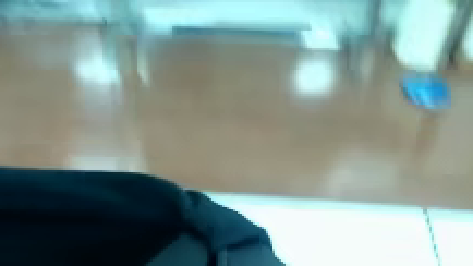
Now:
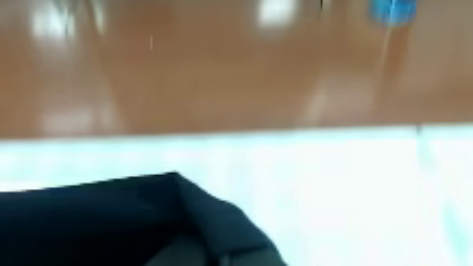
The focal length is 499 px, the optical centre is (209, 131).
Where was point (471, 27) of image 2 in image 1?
out of view
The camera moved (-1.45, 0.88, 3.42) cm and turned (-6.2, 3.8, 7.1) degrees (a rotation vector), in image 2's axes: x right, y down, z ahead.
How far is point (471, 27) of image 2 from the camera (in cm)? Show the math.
Match in image 1: out of view, so can't triangulate
Depth by eye ≈ 107.7 cm
